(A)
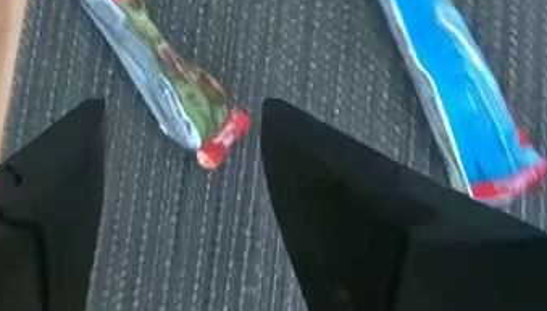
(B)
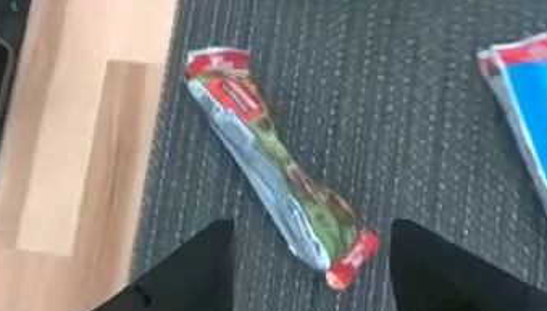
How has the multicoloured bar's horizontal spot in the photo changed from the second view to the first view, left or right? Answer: left
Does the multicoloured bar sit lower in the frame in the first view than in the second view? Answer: no
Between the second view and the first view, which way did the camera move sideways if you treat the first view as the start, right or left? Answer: left
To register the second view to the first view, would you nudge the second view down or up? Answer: up
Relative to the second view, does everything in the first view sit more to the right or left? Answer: left
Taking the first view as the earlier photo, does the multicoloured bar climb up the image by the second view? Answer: no
